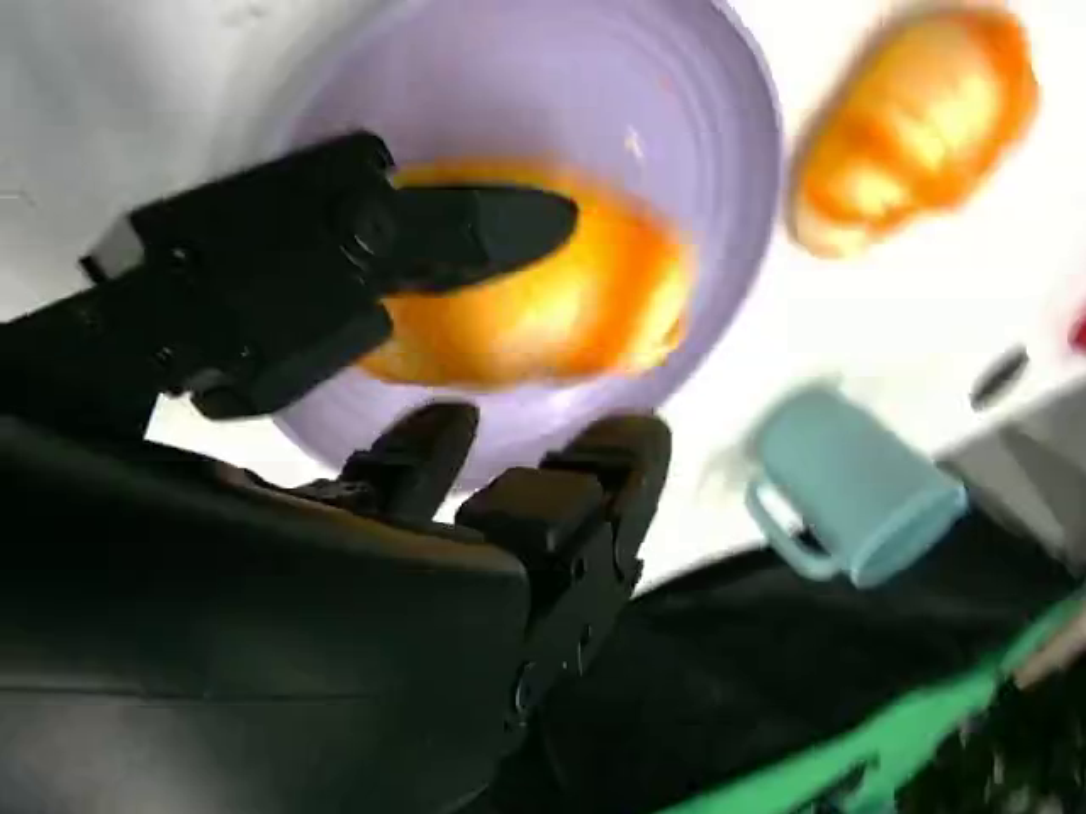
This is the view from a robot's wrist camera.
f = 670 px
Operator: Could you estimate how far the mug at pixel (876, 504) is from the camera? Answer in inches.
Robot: That's 13.3 inches.
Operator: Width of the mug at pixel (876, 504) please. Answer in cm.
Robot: Around 11.8 centimeters, I'd say.
